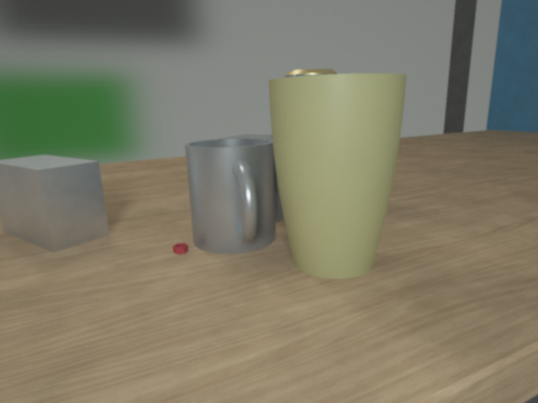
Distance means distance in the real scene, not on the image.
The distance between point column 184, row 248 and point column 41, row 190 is 111 millimeters.
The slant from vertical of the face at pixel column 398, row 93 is 2°.
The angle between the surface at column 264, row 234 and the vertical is 0°.
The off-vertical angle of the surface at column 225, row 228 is 0°.
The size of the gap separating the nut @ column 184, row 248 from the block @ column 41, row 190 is 76 millimeters.
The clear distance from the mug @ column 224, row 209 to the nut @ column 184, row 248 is 8 millimeters.
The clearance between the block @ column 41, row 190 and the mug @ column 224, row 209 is 75 millimeters.
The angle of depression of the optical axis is 15°.
